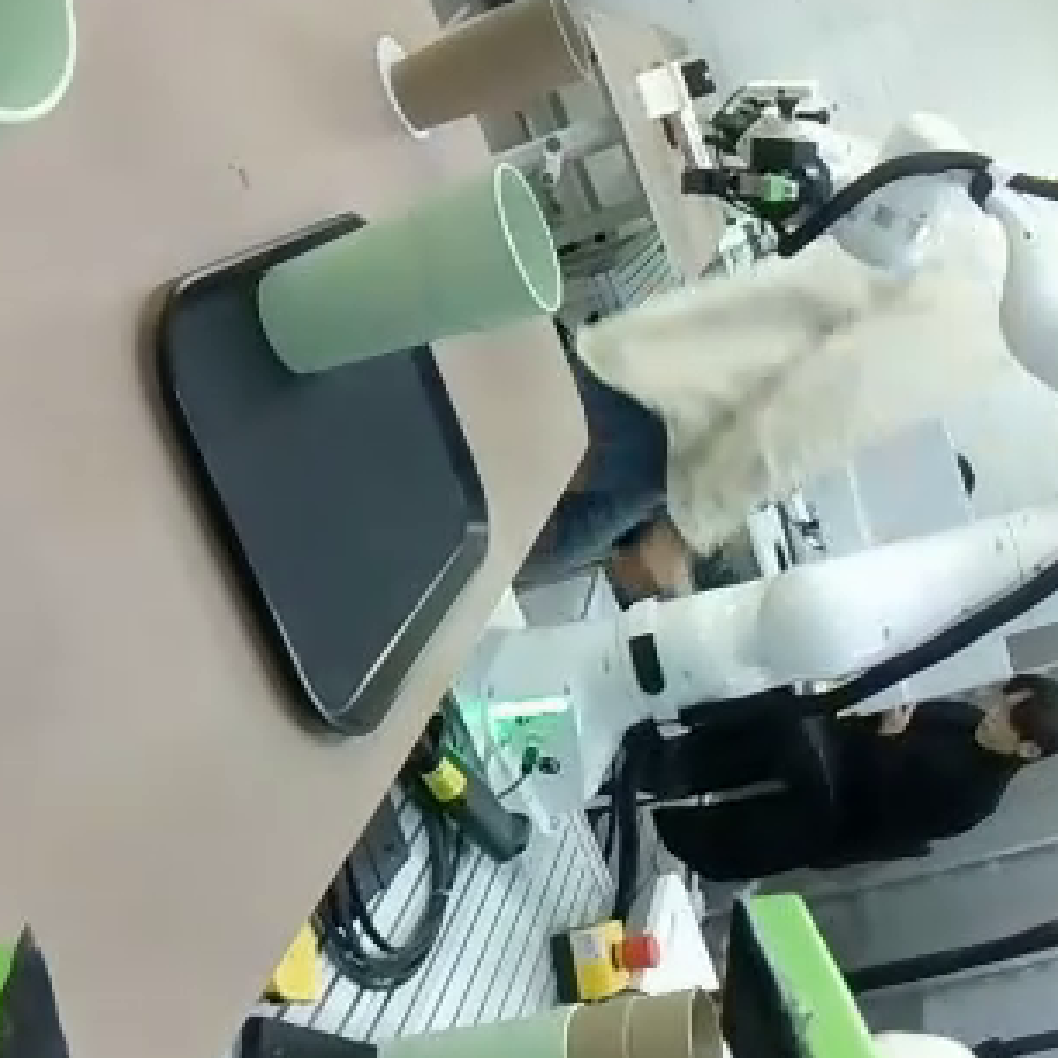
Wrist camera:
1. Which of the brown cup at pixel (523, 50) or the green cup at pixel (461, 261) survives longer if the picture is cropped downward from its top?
the green cup
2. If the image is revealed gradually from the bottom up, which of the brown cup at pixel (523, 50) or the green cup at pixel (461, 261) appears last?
the brown cup
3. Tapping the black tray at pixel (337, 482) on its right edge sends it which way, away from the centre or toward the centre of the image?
away from the centre
